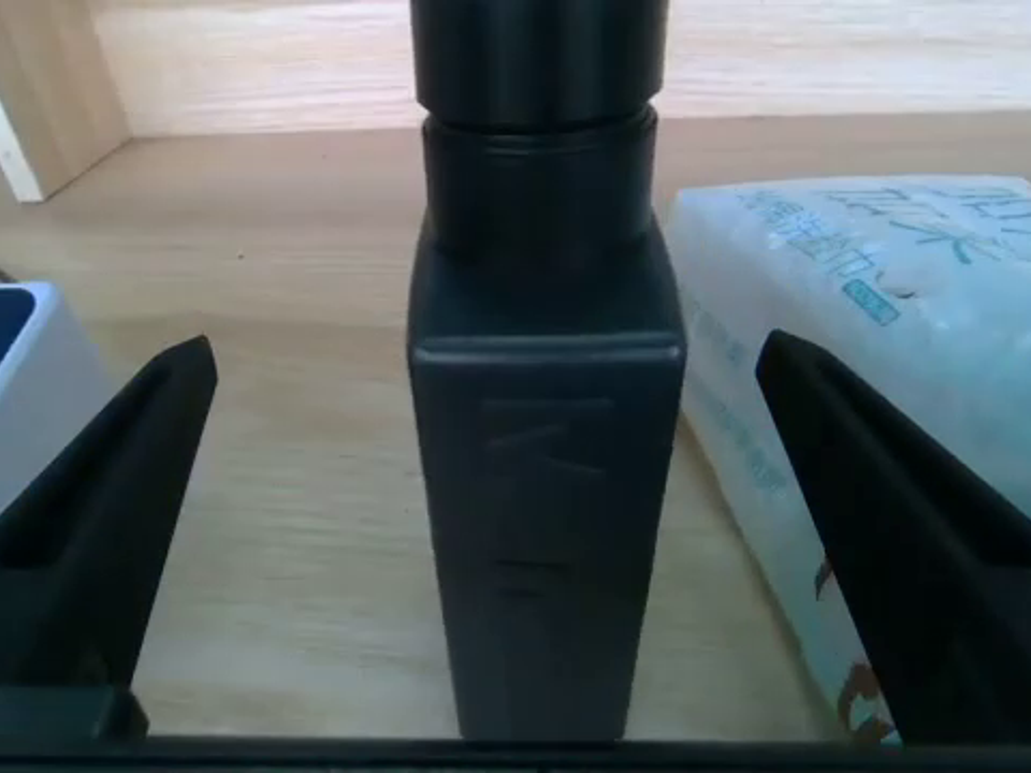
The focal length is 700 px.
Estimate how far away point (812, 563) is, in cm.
14.3
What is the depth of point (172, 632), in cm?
16.6
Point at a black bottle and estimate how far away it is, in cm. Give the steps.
Position in the image: (544, 314)
Opposite edges: (411, 370), (681, 370)
Apparent size = 681 − 411 = 270 px
Physical size ≈ 3.0 cm
Depth = focal length × physical size / apparent size = 700 × 3.0 / 270 = 7.8 cm
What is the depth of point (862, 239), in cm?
14.4
